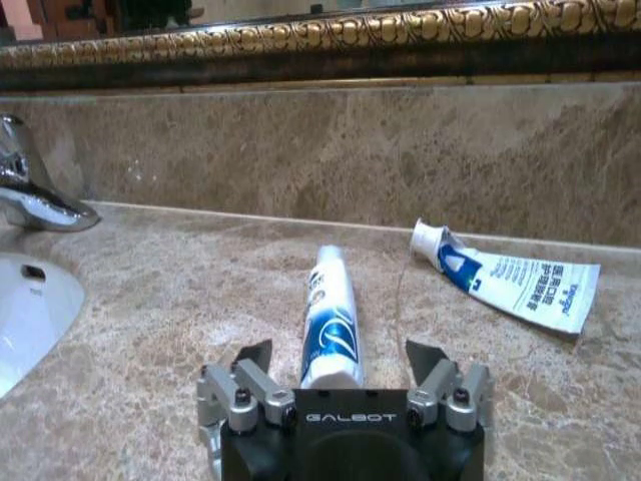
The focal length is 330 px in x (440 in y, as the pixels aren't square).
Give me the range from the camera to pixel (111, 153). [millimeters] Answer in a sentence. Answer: Pixel (111, 153) appears at a camera distance of 484 mm.
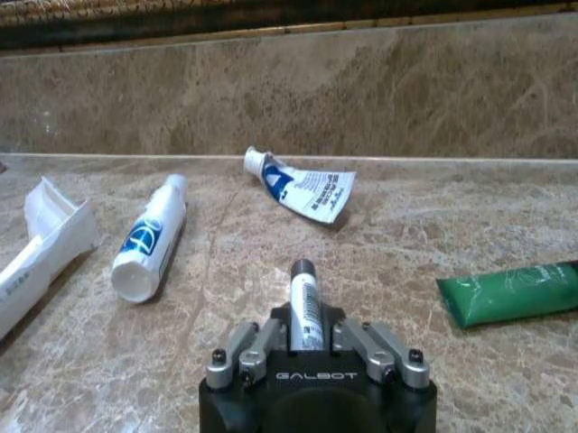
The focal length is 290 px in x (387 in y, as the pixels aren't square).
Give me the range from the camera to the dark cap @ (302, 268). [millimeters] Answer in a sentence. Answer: The dark cap @ (302, 268) appears at a camera distance of 232 mm.
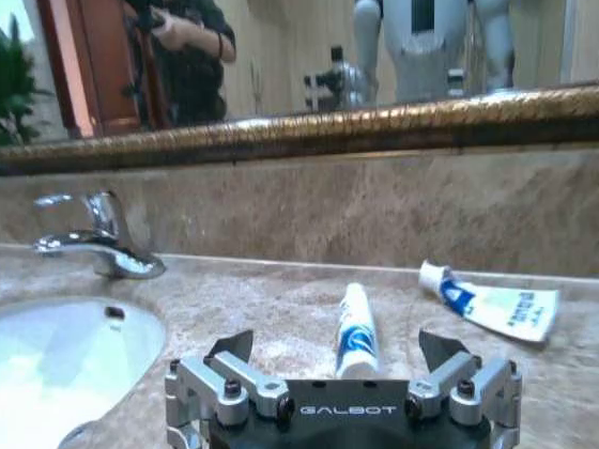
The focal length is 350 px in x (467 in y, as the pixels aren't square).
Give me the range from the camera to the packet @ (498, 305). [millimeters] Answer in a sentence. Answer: The packet @ (498, 305) appears at a camera distance of 371 mm.
